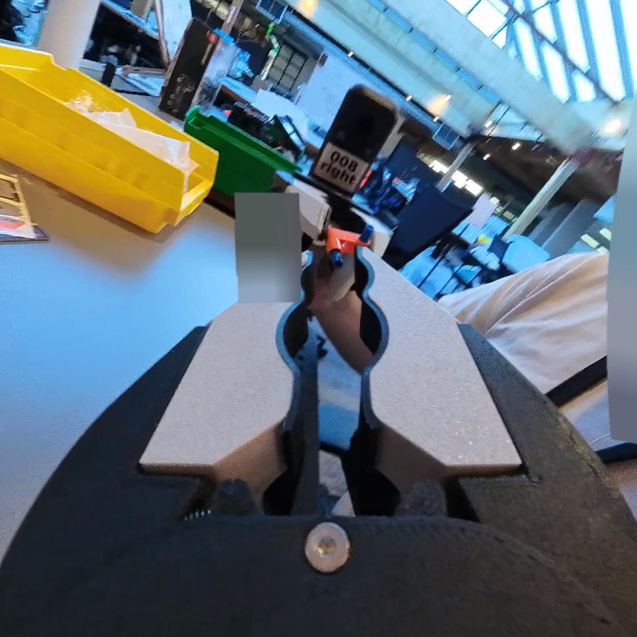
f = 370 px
For the surface at x=3, y=258 and the surface at x=142, y=242, whose distance to the camera is larger?
Answer: The surface at x=142, y=242
The surface at x=0, y=296 vs the surface at x=631, y=498, which is nearer the lens?
Answer: The surface at x=631, y=498
What's the distance to the surface at x=37, y=112 from the camera position?
Answer: Roughly 17.0 inches
What distance is the surface at x=69, y=251 from the camera at?
Answer: Roughly 15.8 inches
For this image, is the surface at x=375, y=274 less than 3.3 inches away from the camera?
Answer: Nope
